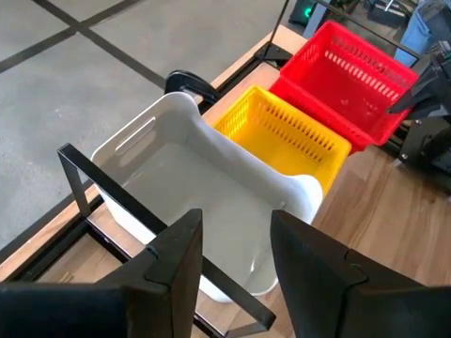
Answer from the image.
Question: What side-to-side motion aligns the claw with the yellow basket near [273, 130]?
A. 7.9 centimeters to the right
B. 7.9 centimeters to the left
Answer: A

Question: What distance separates the yellow basket from the camera?
A. 46.4 centimeters
B. 32.4 centimeters
Answer: A

